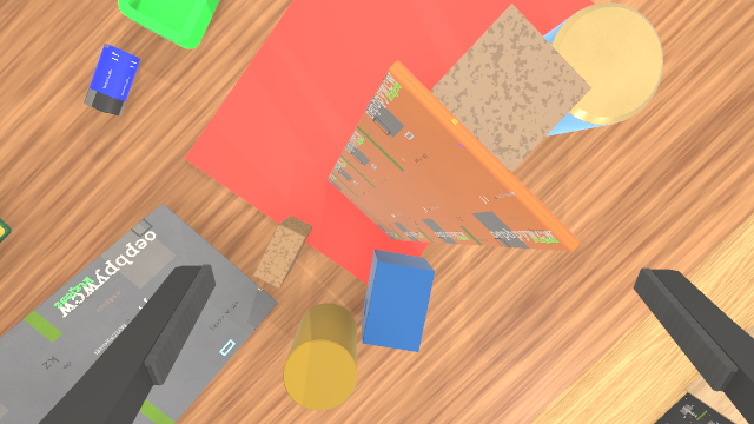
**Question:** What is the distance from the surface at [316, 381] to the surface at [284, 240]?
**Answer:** approx. 103 millimeters

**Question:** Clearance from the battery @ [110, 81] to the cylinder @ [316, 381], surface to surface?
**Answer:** approx. 227 millimeters

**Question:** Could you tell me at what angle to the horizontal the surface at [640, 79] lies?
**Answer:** approx. 0 deg

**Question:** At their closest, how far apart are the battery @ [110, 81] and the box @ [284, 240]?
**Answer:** approx. 160 millimeters

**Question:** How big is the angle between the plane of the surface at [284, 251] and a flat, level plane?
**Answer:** approx. 0 deg

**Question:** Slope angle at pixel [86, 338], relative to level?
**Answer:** approx. 30 deg

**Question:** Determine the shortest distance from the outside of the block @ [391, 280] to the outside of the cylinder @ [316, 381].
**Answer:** approx. 6 millimeters

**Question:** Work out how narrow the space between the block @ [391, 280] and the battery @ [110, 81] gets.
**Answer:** approx. 239 millimeters

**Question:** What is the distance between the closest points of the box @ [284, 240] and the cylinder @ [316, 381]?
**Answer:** approx. 40 millimeters

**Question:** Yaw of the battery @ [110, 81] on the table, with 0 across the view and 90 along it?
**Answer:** approx. 68 deg

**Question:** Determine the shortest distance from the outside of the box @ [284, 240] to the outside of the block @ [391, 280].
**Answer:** approx. 58 millimeters

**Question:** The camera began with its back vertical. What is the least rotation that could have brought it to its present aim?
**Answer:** approx. 84 deg

